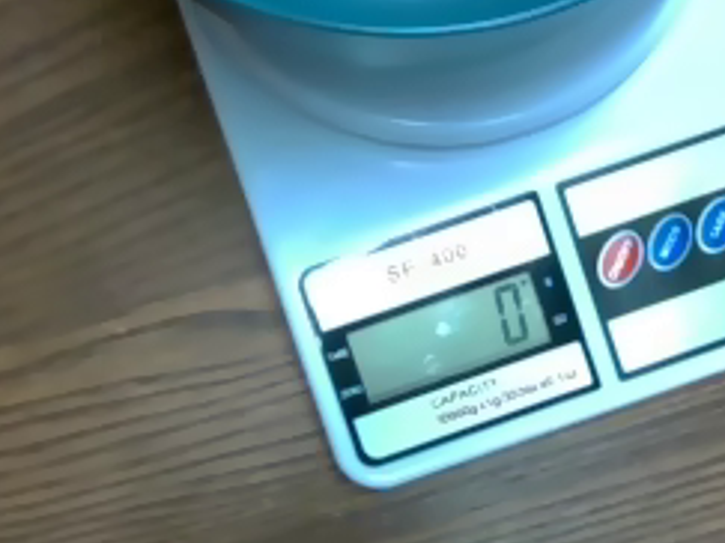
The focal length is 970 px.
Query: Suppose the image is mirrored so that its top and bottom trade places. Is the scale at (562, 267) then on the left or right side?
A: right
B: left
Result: A: right
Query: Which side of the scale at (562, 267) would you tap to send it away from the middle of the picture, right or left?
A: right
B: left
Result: B: left
